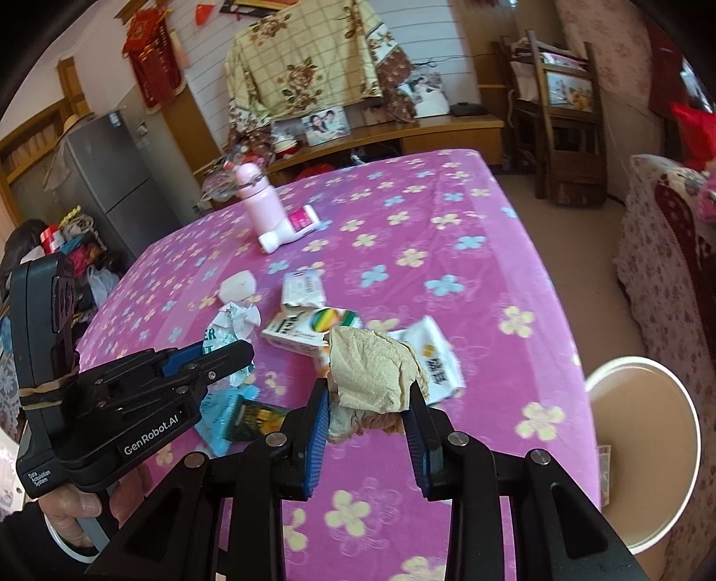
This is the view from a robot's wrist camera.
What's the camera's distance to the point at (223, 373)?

Depth: 148 millimetres.

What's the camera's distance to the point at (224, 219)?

Depth: 776 millimetres.

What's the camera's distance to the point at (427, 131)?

Depth: 1122 millimetres.

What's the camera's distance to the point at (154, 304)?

Depth: 550 millimetres.

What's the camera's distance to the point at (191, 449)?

Depth: 254 millimetres.

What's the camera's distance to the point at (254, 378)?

Depth: 300 millimetres.

